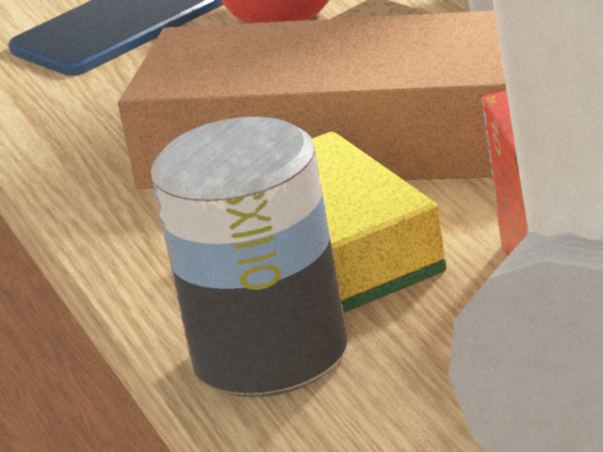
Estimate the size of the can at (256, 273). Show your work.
True size ≈ 12.7 cm
Edges: (224, 119), (281, 393)
Apparent size = √((281 - 224)² + (393 - 119)²) = 280 px
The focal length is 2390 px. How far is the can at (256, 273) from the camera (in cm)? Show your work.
Depth = focal length · true size / apparent size = 2390 · 12.7 / 280 = 108.4 cm
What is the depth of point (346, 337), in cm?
111.1
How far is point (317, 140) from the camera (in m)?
1.225
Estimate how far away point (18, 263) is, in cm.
304.0
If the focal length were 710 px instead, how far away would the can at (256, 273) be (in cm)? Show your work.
Depth = focal length · true size / apparent size = 710 · 12.7 / 280 = 32.2 cm
